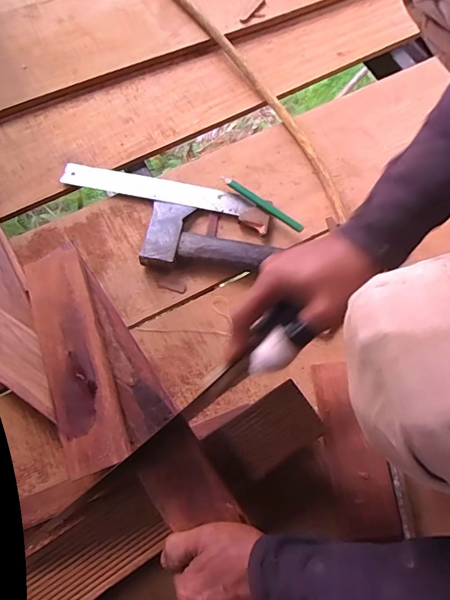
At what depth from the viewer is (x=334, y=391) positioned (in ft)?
1.630

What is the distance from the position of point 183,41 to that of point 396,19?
0.379 metres

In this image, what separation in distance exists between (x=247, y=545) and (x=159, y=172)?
1.634ft

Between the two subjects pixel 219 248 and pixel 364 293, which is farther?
pixel 219 248

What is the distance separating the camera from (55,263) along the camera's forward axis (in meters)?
0.485

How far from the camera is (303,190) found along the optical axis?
2.014 ft

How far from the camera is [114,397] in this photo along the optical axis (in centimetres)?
43.5

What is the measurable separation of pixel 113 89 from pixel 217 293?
39.1cm

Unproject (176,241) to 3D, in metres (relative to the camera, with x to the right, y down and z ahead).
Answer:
(-0.064, -0.078, 0.555)

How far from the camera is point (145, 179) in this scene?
0.608 m

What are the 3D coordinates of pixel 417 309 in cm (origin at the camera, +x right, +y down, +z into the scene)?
(9.3, 0.5, 20.2)

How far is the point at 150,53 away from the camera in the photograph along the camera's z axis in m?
0.692

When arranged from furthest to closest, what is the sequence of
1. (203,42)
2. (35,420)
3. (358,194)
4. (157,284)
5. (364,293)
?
(203,42)
(358,194)
(157,284)
(35,420)
(364,293)

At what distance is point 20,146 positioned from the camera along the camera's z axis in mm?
645

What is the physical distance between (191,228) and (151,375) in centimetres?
22.5

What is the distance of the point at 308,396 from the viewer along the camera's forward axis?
1.691 feet

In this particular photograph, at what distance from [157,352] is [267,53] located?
1.769ft

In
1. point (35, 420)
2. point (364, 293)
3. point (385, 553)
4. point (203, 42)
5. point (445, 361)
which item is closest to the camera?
point (445, 361)

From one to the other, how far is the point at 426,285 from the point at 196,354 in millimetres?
356

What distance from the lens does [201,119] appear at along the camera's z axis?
65.9 cm

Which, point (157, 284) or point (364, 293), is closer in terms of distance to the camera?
point (364, 293)

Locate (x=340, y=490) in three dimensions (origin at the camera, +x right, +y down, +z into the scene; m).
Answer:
(0.127, 0.211, 0.466)
